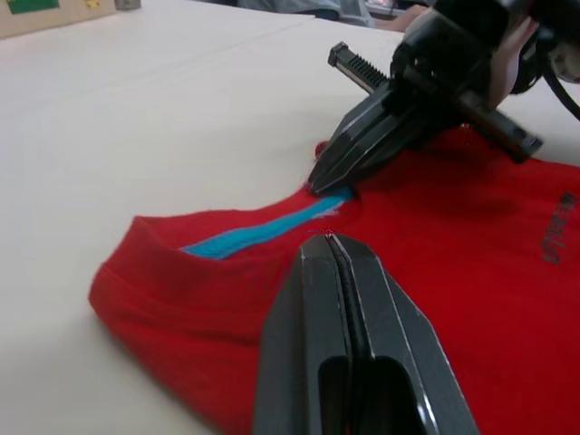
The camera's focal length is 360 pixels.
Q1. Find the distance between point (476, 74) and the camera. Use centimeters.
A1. ~15.9 centimeters

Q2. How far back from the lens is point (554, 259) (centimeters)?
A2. ~14.6 centimeters

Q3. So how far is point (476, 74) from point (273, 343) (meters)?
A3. ~0.157 meters

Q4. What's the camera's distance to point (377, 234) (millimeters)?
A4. ~146 millimeters

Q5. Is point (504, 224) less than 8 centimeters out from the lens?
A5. no

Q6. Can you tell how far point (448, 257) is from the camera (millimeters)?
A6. ~140 millimeters

